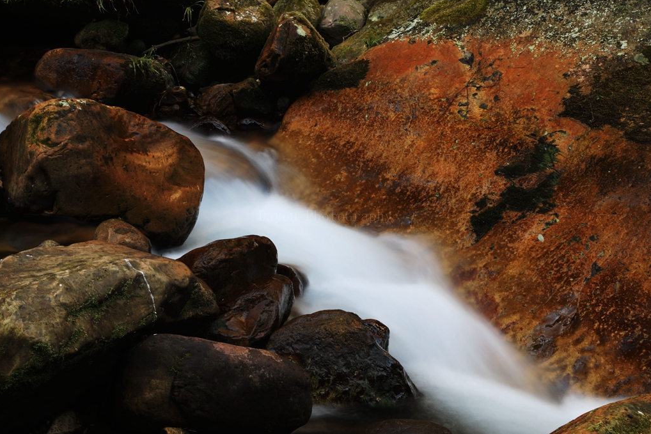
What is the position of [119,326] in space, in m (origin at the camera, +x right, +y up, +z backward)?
(-1.06, -0.56, -2.49)

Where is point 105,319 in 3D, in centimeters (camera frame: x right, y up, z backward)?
(-111, -52, -245)

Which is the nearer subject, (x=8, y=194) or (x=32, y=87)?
(x=8, y=194)

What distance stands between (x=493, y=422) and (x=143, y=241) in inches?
116

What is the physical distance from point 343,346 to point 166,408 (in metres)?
1.25

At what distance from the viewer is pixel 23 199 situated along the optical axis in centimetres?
406

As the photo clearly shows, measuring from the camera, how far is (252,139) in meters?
6.60

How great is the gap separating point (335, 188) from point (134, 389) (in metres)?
3.29

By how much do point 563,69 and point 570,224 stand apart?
5.82 ft

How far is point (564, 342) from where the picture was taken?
11.9 feet

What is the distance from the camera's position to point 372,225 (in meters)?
4.94

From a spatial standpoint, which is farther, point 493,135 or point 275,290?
point 493,135

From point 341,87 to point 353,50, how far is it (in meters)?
0.98

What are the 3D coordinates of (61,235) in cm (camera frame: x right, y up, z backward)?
(-222, -16, -408)

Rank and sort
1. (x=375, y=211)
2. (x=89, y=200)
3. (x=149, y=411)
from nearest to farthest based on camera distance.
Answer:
(x=149, y=411) → (x=89, y=200) → (x=375, y=211)

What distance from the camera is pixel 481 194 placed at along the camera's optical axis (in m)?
4.51

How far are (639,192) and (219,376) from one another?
138 inches

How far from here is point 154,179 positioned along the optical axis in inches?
176

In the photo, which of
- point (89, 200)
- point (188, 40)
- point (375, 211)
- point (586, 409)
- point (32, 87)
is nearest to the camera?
point (586, 409)

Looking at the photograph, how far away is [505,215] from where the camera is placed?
4.32 meters

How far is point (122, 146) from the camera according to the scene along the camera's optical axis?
442cm

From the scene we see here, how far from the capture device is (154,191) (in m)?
4.41

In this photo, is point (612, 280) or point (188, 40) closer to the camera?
point (612, 280)
